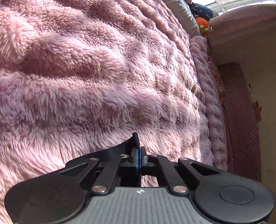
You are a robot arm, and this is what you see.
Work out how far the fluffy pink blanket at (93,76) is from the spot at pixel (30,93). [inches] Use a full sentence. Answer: The vector from the fluffy pink blanket at (93,76) to the spot at pixel (30,93) has a length of 2.7 inches.
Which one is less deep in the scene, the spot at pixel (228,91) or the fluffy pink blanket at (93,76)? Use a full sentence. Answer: Comparing how far the spot at pixel (228,91) and the fluffy pink blanket at (93,76) are from the camera, the nearer is the fluffy pink blanket at (93,76).
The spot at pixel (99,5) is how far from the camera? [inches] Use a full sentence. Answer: The estimated depth of the spot at pixel (99,5) from the camera is 6.6 inches.
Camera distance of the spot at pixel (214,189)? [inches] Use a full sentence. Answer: The range from the camera to the spot at pixel (214,189) is 2.0 inches.
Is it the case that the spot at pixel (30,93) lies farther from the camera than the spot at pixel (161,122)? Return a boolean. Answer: False
